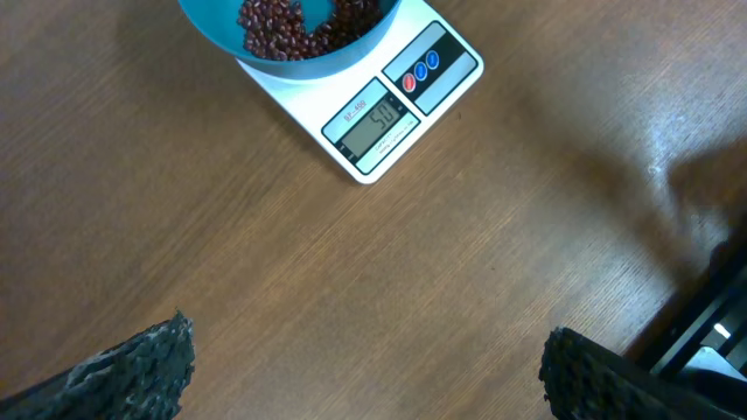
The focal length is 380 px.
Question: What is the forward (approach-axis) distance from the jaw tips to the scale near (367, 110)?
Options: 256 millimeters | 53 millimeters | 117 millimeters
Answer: 256 millimeters

